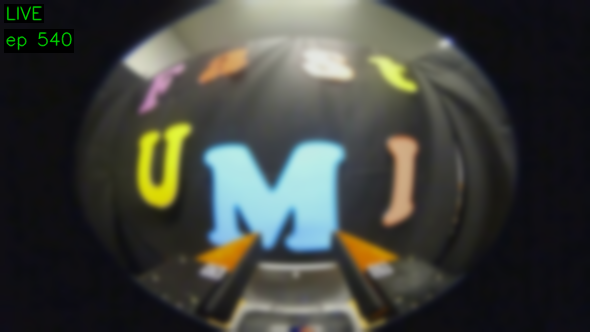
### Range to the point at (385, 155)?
34.4 centimetres.

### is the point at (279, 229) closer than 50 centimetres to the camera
Yes.

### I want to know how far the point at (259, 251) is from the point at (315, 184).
21.6 centimetres.

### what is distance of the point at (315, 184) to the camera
31.6 centimetres.

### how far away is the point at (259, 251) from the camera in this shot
12.4 centimetres.

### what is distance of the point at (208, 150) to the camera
32.6 centimetres.

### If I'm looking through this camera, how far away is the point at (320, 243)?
29.6 centimetres.

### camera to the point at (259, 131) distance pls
33.9 centimetres.

